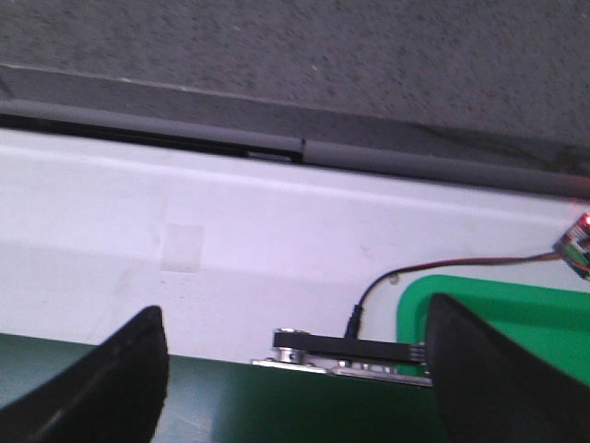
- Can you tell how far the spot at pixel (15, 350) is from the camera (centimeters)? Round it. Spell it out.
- Twenty-five centimetres.
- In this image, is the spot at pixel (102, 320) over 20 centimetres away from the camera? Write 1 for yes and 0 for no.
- 1
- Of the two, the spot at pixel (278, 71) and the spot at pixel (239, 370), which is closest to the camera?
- The spot at pixel (239, 370).
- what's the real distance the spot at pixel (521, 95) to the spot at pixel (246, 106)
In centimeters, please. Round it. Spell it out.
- Twenty centimetres.
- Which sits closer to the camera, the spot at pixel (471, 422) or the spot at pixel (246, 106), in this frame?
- The spot at pixel (471, 422).
